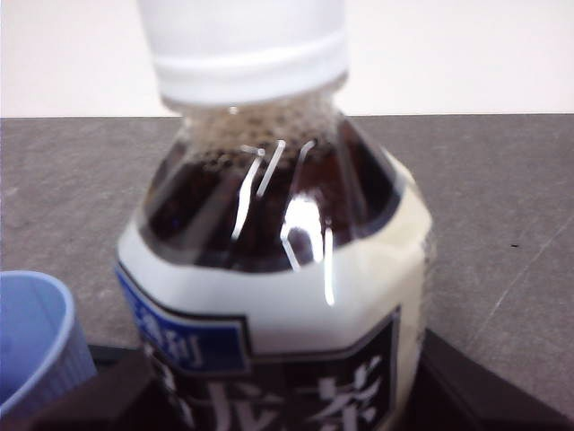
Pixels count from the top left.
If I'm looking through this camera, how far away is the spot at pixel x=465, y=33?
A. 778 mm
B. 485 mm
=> B
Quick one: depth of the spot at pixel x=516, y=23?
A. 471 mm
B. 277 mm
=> A
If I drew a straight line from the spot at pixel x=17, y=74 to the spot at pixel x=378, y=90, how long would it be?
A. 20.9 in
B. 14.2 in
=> A
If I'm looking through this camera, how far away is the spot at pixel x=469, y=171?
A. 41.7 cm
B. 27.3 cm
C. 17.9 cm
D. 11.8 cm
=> A
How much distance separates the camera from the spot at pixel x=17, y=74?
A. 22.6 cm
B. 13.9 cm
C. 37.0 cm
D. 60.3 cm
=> D
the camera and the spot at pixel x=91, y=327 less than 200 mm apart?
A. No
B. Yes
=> A
